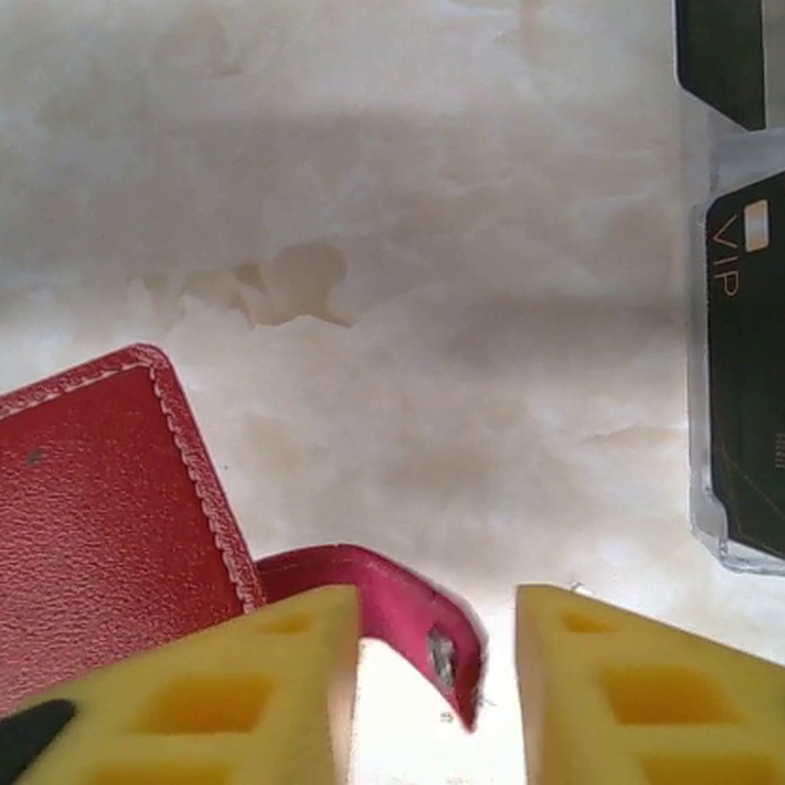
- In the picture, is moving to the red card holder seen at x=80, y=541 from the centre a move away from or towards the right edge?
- Away from
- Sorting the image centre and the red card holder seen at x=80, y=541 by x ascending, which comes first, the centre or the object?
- The object
